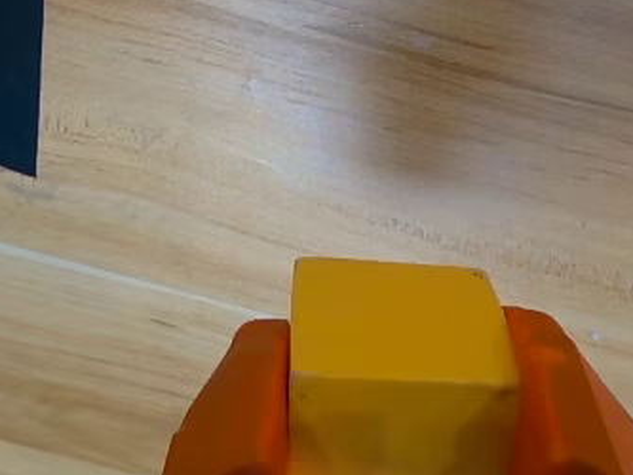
### Point to the yellow cube.
<396, 365>

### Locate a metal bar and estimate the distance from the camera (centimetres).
Can't see any metal bar

